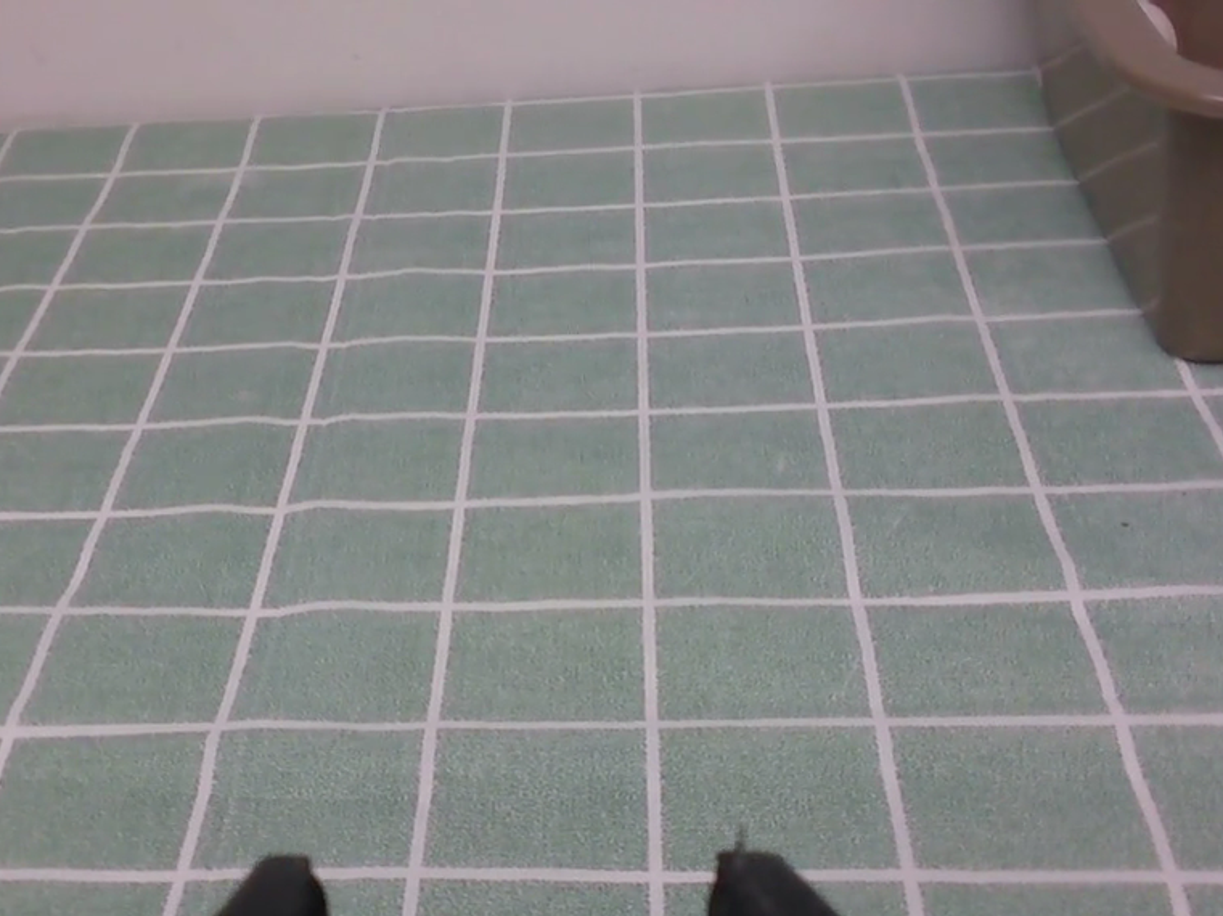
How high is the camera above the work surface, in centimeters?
23.8
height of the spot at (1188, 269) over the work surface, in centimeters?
3.4
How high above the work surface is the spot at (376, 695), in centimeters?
0.0
